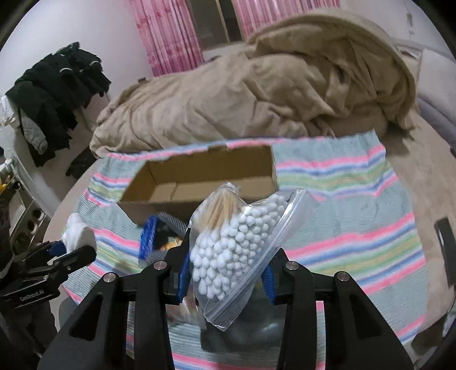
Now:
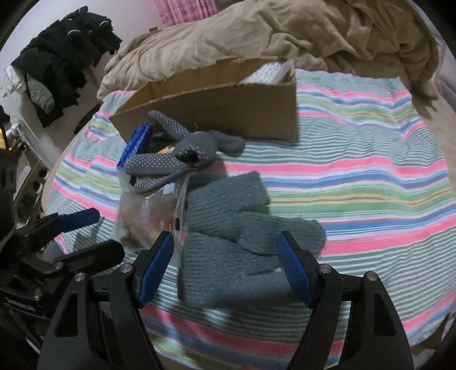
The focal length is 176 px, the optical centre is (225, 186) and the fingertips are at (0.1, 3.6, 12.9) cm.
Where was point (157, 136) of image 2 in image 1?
[164, 228]
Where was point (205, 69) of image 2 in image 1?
[198, 154]
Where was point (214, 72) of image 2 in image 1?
[206, 158]
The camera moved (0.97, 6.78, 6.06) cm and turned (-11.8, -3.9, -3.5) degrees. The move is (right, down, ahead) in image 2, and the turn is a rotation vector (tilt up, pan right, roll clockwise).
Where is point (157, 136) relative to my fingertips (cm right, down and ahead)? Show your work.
In image 1: (164, 228)
Lens distortion: too large to triangulate
Depth ≈ 20.1 cm
Right of the camera ≈ -8.5 cm
Down from the camera ≈ -6.3 cm
Offset = (right, down, depth) - fingertips = (-8.5, -6.3, 20.1) - (0.1, 3.6, 12.9) = (-8.6, -9.9, 7.2) cm
Between the fingers? no
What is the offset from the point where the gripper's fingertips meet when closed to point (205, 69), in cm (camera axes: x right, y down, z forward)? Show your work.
In image 1: (198, 154)
Lens distortion: too large to triangulate
Depth ≈ 23.8 cm
Right of the camera ≈ -3.3 cm
Down from the camera ≈ -19.1 cm
Offset = (right, down, depth) - fingertips = (-3.3, -19.1, 23.8) - (0.1, 3.6, 12.9) = (-3.4, -22.7, 10.9) cm
Between the fingers? no
